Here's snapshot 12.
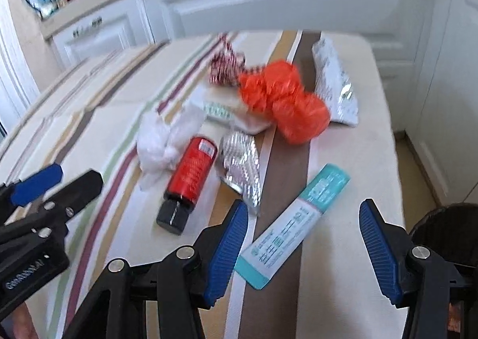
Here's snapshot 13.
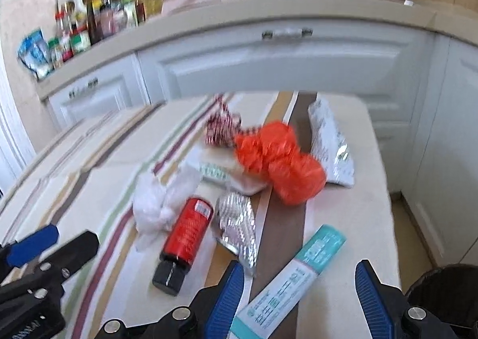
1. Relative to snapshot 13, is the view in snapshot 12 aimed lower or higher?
Lower.
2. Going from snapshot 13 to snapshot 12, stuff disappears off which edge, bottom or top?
Top.
